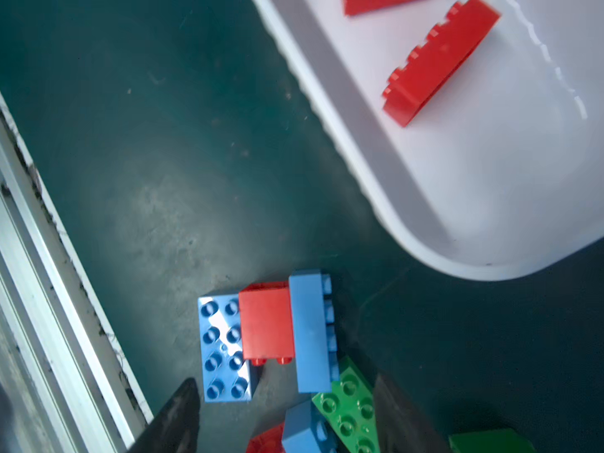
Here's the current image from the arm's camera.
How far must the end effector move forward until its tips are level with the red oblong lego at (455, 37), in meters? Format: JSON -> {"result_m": 0.125}
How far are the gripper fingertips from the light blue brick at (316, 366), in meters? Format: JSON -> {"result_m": 0.074}
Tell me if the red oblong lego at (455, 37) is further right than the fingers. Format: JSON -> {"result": true}
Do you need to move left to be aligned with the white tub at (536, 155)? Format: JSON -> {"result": false}
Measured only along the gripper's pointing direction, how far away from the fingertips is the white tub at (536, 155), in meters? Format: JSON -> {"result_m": 0.115}
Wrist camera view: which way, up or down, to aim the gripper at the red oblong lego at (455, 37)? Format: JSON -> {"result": "up"}
